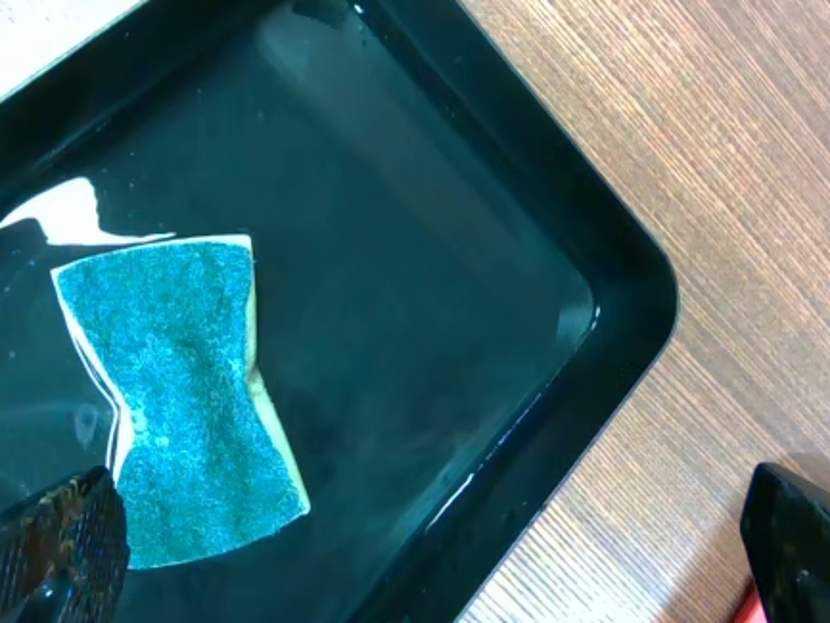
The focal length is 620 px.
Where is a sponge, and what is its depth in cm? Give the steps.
Location: (154, 298)
Opposite edges: (147, 246), (224, 551)
Size in pixels = √((224 - 147)² + (551 - 246)²) = 315 px
Physical size ≈ 8.6 cm
Distance = focal length × physical size / size in pixels = 620 × 8.6 / 315 = 16.9 cm
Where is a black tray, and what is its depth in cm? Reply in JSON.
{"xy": [299, 108], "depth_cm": 21.9}
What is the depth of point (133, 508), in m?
0.165
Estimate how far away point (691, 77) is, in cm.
28.9
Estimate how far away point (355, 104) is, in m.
0.226
